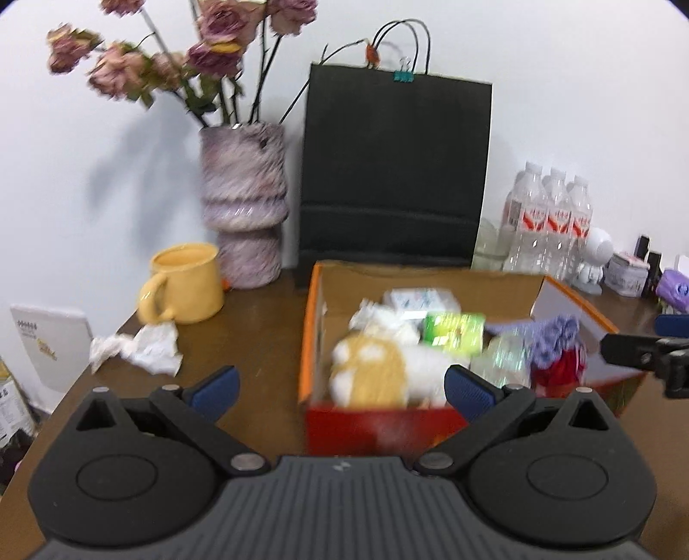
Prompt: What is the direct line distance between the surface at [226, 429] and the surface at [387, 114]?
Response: 403 mm.

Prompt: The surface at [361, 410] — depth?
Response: 179 mm.

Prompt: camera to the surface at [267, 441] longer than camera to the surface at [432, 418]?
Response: Yes.

